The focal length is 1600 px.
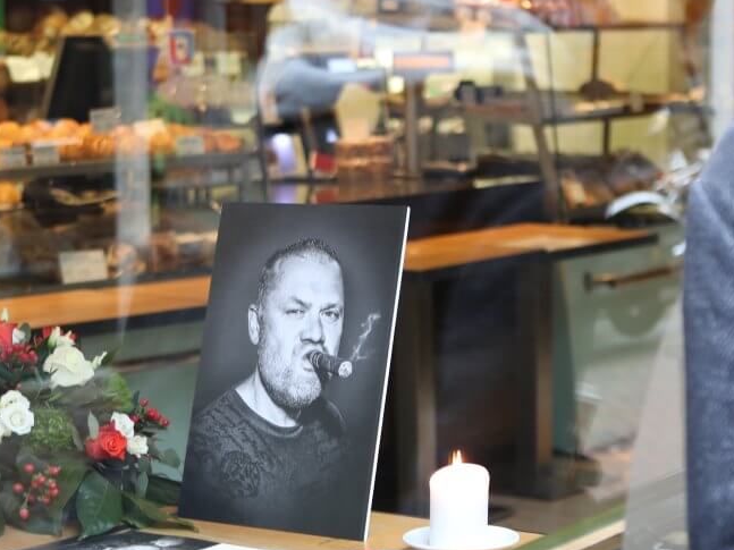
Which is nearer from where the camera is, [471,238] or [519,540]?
[519,540]

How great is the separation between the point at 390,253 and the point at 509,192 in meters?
3.22

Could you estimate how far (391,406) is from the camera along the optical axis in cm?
400

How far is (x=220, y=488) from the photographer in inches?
72.8

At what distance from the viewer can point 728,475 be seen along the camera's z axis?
1046 millimetres

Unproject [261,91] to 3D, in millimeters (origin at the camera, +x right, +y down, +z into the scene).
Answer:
(-344, -601, 5240)

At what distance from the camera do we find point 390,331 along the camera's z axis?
1794mm

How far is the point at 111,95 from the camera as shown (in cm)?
495

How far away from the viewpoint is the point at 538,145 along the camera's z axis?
204 inches

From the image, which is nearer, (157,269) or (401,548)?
(401,548)

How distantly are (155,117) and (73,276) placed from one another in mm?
989

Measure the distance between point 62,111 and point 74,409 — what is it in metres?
3.00

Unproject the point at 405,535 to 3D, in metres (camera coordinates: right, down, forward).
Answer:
(0.04, 0.30, 1.83)

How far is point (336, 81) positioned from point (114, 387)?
3476 millimetres

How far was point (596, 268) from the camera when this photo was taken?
15.8 feet

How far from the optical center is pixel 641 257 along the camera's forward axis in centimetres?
503

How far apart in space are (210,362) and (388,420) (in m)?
2.08

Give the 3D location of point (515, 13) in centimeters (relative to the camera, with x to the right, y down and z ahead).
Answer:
(53, -94, 571)

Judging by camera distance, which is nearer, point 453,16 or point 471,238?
point 471,238

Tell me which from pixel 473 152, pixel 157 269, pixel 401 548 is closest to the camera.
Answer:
pixel 401 548

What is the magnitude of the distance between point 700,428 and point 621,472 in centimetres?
291

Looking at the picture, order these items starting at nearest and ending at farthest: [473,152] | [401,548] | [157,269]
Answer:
[401,548] < [157,269] < [473,152]

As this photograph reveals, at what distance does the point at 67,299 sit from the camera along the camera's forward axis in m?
3.82
